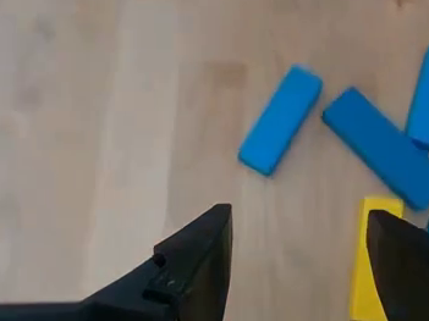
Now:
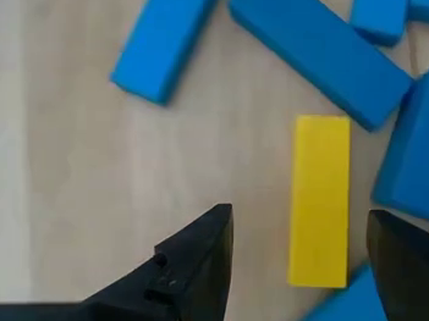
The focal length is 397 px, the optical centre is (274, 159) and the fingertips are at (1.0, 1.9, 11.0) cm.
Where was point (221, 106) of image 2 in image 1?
[309, 183]
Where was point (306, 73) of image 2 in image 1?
[372, 166]
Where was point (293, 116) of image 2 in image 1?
[361, 196]
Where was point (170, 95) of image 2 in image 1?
[274, 171]
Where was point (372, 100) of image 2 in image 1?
[418, 188]
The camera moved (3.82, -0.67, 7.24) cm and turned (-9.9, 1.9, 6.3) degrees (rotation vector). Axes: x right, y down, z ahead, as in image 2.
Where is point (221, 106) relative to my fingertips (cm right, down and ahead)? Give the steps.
Match in image 1: (309, 183)
Lens distortion: small
With the camera's turn undone = (309, 183) rotated by (9.9, -1.9, -6.3) degrees = (295, 111)
Parallax in x = 295 - 221 = 74 px
Pixels from centre = 295 - 274 = 21 px
Depth = (focal length × move right - pixels from centre × move ahead) / parallax = (397 × 3.82 - 21 × 7.24) / 74 = (1516.54 - 152.04) / 74 = 1364.5 / 74 = 18.4 cm
Right of the camera = (x - centre x) × depth / focal length = (221 - 274) × 18.4 / 397 = -2.5 cm
Down from the camera = (y - centre y) × depth / focal length = (106 - 159) × 18.4 / 397 = -2.5 cm
Offset = (right, down, depth) - fingertips = (-2.5, -2.5, 18.4) - (1.0, 1.9, 11.0) = (-3.5, -4.4, 7.4) cm
Between the fingers? no
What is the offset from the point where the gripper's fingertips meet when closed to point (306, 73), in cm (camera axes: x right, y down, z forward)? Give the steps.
Match in image 1: (372, 166)
Lens distortion: small
With the camera's turn undone = (372, 166) rotated by (9.9, -1.9, -6.3) degrees = (356, 87)
Parallax in x = 356 - 306 = 50 px
Pixels from centre = 356 - 274 = 82 px
Depth = (focal length × move right - pixels from centre × move ahead) / parallax = (397 × 3.82 - 82 × 7.24) / 50 = (1516.54 - 593.68) / 50 = 922.86 / 50 = 18.5 cm
Right of the camera = (x - centre x) × depth / focal length = (306 - 274) × 18.5 / 397 = 1.5 cm
Down from the camera = (y - centre y) × depth / focal length = (73 - 159) × 18.5 / 397 = -4.0 cm
Offset = (right, down, depth) - fingertips = (1.5, -4.0, 18.5) - (1.0, 1.9, 11.0) = (0.5, -5.9, 7.5) cm
Between the fingers? no
